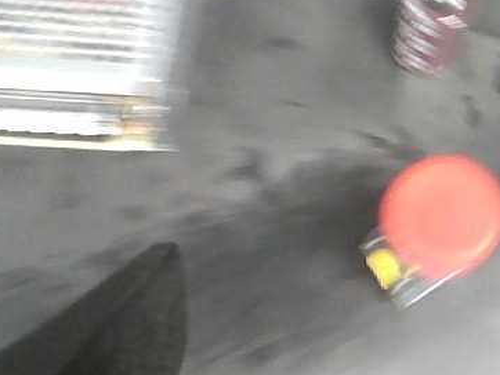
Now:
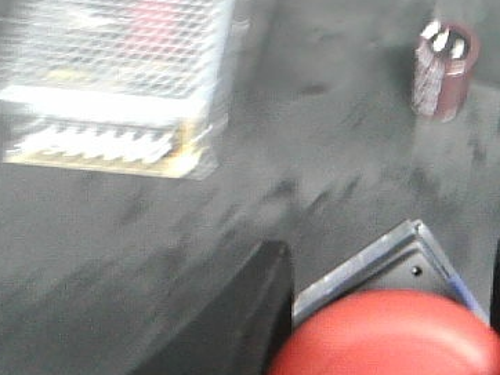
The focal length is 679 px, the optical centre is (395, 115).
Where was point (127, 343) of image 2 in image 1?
hidden
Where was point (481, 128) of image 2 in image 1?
[476, 84]
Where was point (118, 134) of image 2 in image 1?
[53, 107]
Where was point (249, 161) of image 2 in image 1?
[211, 131]
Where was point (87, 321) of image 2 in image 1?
[31, 326]
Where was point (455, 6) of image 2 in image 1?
out of view
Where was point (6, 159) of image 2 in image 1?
out of view
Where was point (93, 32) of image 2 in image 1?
out of view
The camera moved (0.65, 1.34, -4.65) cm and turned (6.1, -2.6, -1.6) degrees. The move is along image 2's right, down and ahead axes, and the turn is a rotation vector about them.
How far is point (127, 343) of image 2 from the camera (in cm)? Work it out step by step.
Match in image 1: hidden, so can't triangulate
Depth by eye ≈ 30.6 cm
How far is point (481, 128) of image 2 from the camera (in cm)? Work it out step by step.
Match in image 1: (476, 84)
Lens distortion: small
Corrected for the turn = (476, 84) rotated by (-6.1, 2.6, 1.6) degrees = (507, 159)
Disparity in y = 159 - 128 = 31 px
Pixels from centre = 159 - 115 = 44 px
Depth = (focal length * move down - pixels from centre * move ahead) / disparity = (679 * 1.34 - 44 * (-4.65)) / 31 = (909.86 - (-204.6)) / 31 = 1114.46 / 31 = 36.0 cm
